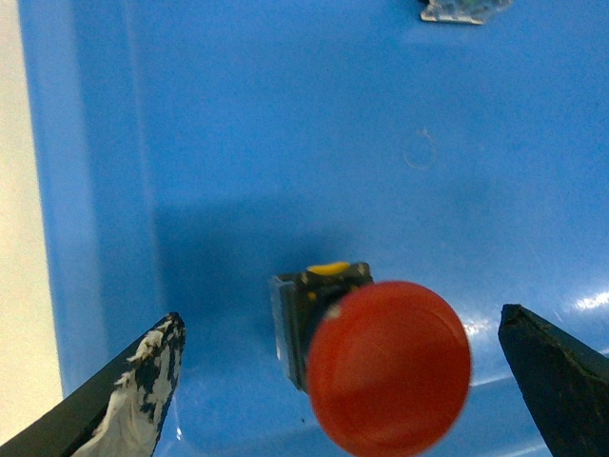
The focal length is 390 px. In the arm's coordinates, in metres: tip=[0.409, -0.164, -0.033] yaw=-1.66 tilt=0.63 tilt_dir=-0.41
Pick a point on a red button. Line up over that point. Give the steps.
Red button: at (388, 379)
Where the gripper would land: (346, 326)
Error right in the image ≈ 0.002 m
Error up in the image ≈ -0.007 m
Image right, in the arm's axes = (cos(yaw), sin(yaw)) = (cos(-1.66), sin(-1.66)) = (-0.089, -0.996)
Image up, in the arm's axes = (-sin(yaw), cos(yaw)) = (0.996, -0.089)
Move = error right · image right + error up · image up = 0.002 · (-0.089, -0.996) + (-0.007) · (0.996, -0.089) = (-0.007, -0.001) m
Target = tip + move = (0.409, -0.164) + (-0.007, -0.001) = (0.402, -0.165) m
Distance to move = √((-0.007)² + (-0.001)²) = 0.007 m
Lined up before the move (within 0.02 m)? 0.007 < 0.02, so yes
